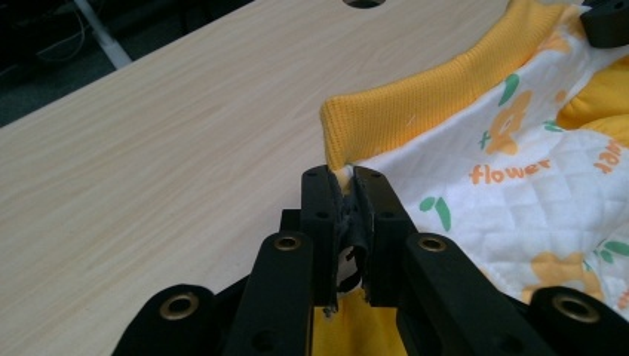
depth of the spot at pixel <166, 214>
221 mm from the camera.
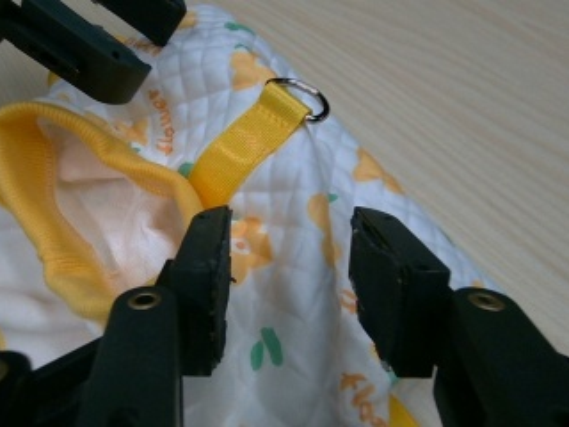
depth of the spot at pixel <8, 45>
241 mm from the camera.
